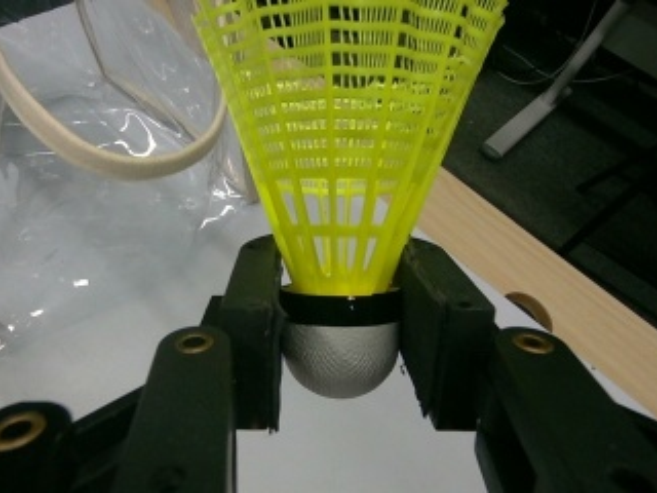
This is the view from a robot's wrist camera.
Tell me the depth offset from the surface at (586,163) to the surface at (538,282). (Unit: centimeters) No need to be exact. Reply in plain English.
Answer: Looks like -102 cm.
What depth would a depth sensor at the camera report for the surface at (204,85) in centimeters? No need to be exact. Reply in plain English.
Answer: Somewhere near 42 cm.
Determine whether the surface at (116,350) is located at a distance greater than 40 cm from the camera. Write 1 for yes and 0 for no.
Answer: 0
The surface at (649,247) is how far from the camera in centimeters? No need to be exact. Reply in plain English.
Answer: The depth is 128 cm.
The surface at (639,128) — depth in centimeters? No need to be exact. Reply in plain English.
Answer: Estimated at 157 cm.
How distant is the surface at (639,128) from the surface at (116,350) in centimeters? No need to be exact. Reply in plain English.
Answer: They're about 181 cm apart.
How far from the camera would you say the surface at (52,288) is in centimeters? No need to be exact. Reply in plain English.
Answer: That's 30 cm.
